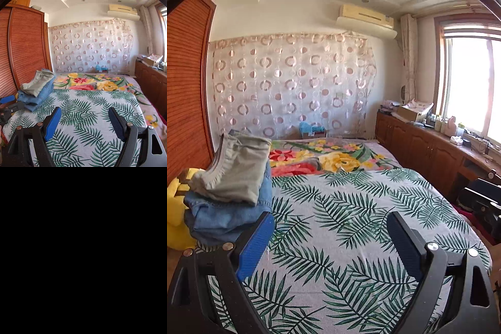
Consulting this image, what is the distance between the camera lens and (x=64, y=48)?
204.5 centimetres

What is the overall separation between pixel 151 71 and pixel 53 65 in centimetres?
246.7

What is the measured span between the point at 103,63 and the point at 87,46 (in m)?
0.596

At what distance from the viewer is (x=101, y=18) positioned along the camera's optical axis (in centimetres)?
155.4

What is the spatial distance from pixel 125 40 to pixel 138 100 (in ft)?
5.220

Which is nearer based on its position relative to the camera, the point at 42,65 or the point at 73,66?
the point at 42,65

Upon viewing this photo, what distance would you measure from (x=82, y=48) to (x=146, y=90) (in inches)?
69.35

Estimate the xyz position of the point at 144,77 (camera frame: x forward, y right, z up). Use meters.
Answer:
(1.471, 1.312, 0.147)

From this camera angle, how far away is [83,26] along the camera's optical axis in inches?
67.72

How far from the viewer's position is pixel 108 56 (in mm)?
1965

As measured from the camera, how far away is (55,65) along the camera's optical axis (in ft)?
7.613

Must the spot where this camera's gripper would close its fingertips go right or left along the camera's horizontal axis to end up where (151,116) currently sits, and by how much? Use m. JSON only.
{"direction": "right", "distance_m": 0.639}

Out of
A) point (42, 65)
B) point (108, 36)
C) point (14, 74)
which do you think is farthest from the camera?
point (108, 36)

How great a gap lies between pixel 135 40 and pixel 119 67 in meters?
0.870

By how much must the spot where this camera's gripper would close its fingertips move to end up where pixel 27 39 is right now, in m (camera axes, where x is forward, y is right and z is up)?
(0.665, -0.713, 0.622)

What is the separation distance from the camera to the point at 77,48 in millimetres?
2009

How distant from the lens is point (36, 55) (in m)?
1.037

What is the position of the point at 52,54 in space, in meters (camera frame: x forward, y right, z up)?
(2.181, -0.876, 0.831)

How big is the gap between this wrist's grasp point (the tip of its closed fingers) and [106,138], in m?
0.198

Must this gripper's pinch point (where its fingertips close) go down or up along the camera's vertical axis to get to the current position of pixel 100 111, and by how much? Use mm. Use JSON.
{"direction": "down", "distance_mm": 85}

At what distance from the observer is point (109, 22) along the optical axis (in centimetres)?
157.0

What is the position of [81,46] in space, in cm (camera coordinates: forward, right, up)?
(197.4, -6.1, 92.1)

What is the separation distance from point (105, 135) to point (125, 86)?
101.4cm

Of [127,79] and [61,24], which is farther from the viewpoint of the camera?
[61,24]

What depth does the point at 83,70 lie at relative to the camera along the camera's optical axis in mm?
2229

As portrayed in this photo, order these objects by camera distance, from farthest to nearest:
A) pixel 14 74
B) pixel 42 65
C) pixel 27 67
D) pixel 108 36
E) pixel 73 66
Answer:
pixel 73 66 → pixel 108 36 → pixel 42 65 → pixel 27 67 → pixel 14 74
